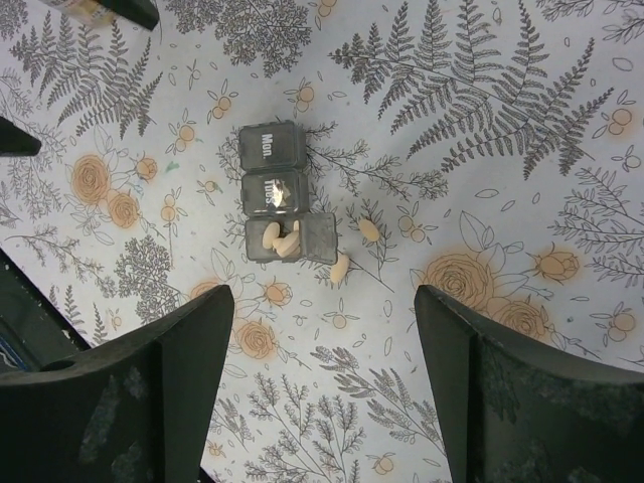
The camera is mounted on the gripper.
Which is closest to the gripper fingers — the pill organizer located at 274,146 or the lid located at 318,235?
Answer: lid
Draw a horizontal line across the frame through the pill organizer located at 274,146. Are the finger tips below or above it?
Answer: below
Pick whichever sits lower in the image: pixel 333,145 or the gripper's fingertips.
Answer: the gripper's fingertips
